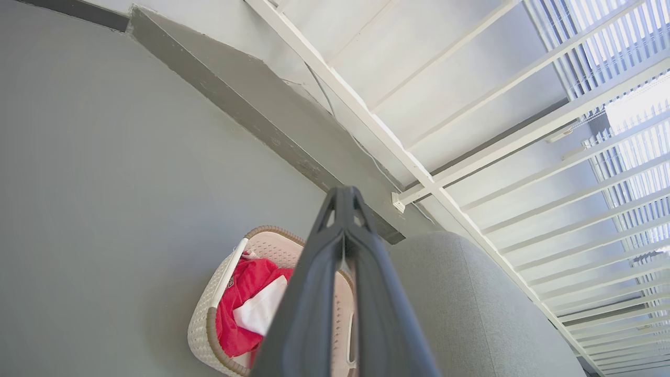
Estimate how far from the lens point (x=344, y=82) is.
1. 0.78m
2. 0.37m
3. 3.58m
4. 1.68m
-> 1. 0.78m
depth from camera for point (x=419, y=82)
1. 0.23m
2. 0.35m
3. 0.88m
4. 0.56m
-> 3. 0.88m
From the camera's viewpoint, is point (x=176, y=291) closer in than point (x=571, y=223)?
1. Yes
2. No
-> 1. Yes
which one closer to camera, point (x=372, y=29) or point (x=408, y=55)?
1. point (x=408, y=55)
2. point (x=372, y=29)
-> 2. point (x=372, y=29)
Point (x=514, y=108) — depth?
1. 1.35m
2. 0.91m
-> 2. 0.91m
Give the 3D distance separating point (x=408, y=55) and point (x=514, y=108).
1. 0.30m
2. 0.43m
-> 2. 0.43m
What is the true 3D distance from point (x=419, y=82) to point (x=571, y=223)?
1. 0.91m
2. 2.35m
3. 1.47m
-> 1. 0.91m
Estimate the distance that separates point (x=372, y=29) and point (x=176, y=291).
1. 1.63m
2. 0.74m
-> 2. 0.74m
